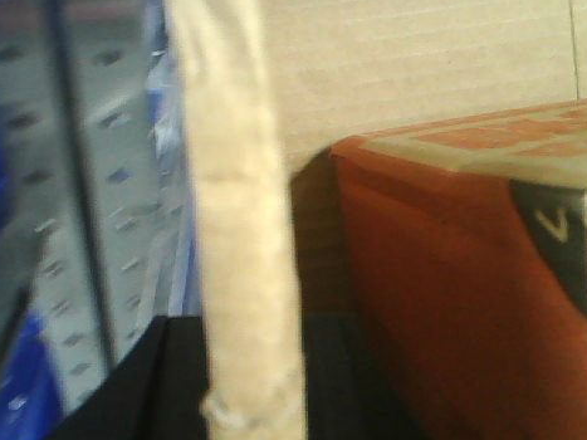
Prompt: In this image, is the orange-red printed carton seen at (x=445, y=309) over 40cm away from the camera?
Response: no

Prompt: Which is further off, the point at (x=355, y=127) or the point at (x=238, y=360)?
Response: The point at (x=355, y=127) is the more distant one.

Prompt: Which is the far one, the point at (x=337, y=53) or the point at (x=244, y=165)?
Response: Farther: the point at (x=337, y=53)

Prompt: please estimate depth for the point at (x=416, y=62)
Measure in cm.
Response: The depth is 25.5cm.

